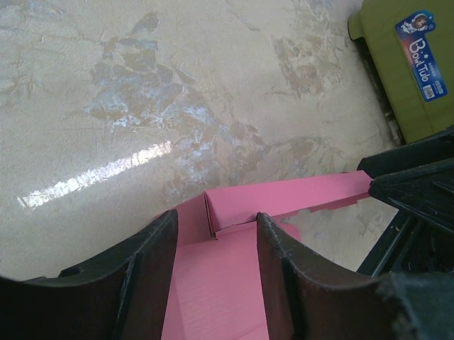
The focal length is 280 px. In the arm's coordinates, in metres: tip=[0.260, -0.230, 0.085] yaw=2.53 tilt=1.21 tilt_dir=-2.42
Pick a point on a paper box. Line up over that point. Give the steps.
Paper box: at (215, 295)
Where the gripper would land: (216, 217)
Offset right in the image ≈ 0.043 m
Offset up in the image ≈ -0.049 m
Image right, in the arm's axes = (cos(yaw), sin(yaw)) = (cos(2.53), sin(2.53)) = (-0.819, 0.574)
Image up, in the arm's axes = (-sin(yaw), cos(yaw)) = (-0.574, -0.819)
Move = offset right · image right + offset up · image up = 0.043 · (-0.819, 0.574) + (-0.049) · (-0.574, -0.819) = (-0.007, 0.065) m
Target = tip + move = (0.260, -0.230) + (-0.007, 0.065) = (0.253, -0.165) m
Length of the move = √((-0.007)² + 0.065²) = 0.065 m
Lined up before moving (within 0.02 m)? 0.065 ≥ 0.02, so no
